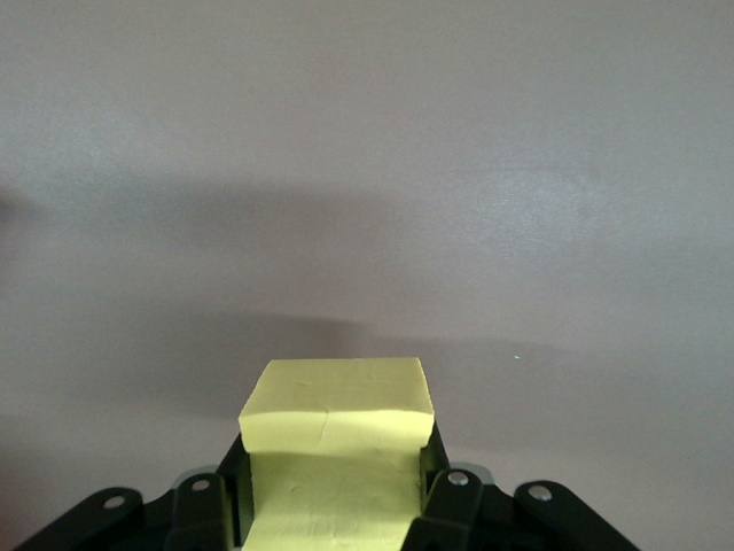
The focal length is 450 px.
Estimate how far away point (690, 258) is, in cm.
24.4
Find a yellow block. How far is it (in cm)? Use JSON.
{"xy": [335, 429], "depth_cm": 12.9}
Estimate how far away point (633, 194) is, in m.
0.24
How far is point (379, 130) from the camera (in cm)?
23.8
